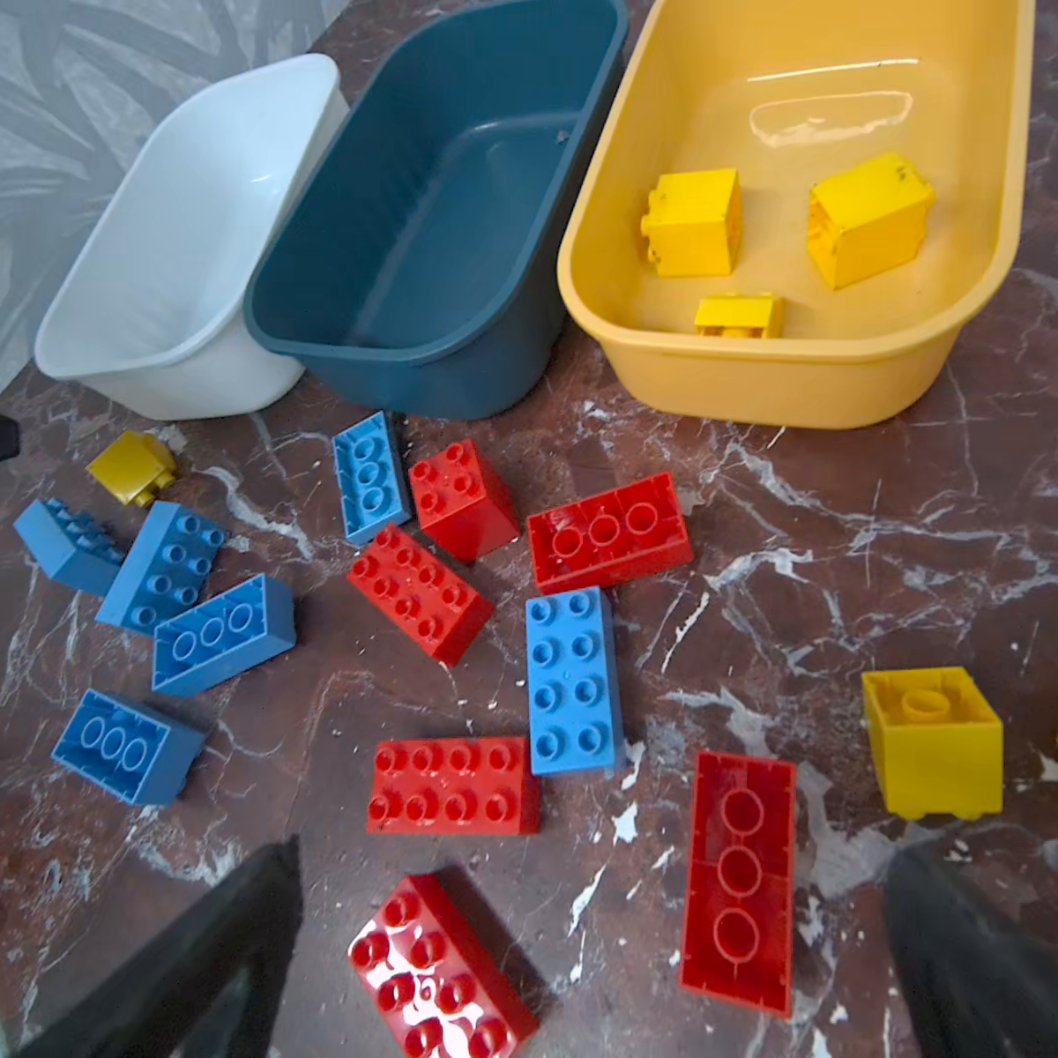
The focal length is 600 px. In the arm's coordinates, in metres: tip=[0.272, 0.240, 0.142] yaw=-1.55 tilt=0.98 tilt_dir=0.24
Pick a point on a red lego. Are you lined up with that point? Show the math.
Red lego: at (738, 916)
Going straight down, the gripper lands at: (682, 869)
Offset right in the picture ≈ 0.016 m
Offset up in the picture ≈ -0.012 m
Picture right, in the arm's axes = (cos(yaw), sin(yaw)) = (cos(-1.55), sin(-1.55)) = (0.021, -1.000)
Picture up, in the arm's axes = (-sin(yaw), cos(yaw)) = (1.000, 0.021)
Move = offset right × picture right + offset up × picture up = 0.016 × (0.021, -1.000) + (-0.012) × (1.000, 0.021) = (-0.012, -0.016) m
Target = tip + move = (0.272, 0.240) + (-0.012, -0.016) = (0.260, 0.224) m
Distance to move = √((-0.012)² + (-0.016)²) = 0.02000 m
Lined up (within 0.02 m)? 0.02000 ≥ 0.02, so no
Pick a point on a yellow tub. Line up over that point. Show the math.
Yellow tub: at (778, 90)
Going straight down, the gripper lands at: (682, 869)
Offset right in the picture ≈ 0.085 m
Offset up in the picture ≈ 0.367 m
Picture right, in the arm's axes = (cos(yaw), sin(yaw)) = (cos(-1.55), sin(-1.55)) = (0.021, -1.000)
Picture up, in the arm's axes = (-sin(yaw), cos(yaw)) = (1.000, 0.021)
Move = offset right × picture right + offset up × picture up = 0.085 × (0.021, -1.000) + 0.367 × (1.000, 0.021) = (0.369, -0.077) m
Target = tip + move = (0.272, 0.240) + (0.369, -0.077) = (0.641, 0.163) m
Distance to move = √(0.369² + (-0.077)²) = 0.377 m
Lined up before moving (within 0.02 m)? 0.377 ≥ 0.02, so no
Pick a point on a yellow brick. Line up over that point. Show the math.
Yellow brick: at (873, 204)
Going straight down, the gripper lands at: (682, 869)
Offset right in the picture ≈ 0.103 m
Offset up in the picture ≈ 0.233 m
Picture right, in the arm's axes = (cos(yaw), sin(yaw)) = (cos(-1.55), sin(-1.55)) = (0.021, -1.000)
Picture up, in the arm's axes = (-sin(yaw), cos(yaw)) = (1.000, 0.021)
Move = offset right × picture right + offset up × picture up = 0.103 × (0.021, -1.000) + 0.233 × (1.000, 0.021) = (0.235, -0.098) m
Target = tip + move = (0.272, 0.240) + (0.235, -0.098) = (0.507, 0.142) m
Distance to move = √(0.235² + (-0.098)²) = 0.255 m
Lined up before moving (within 0.02 m)? 0.255 ≥ 0.02, so no
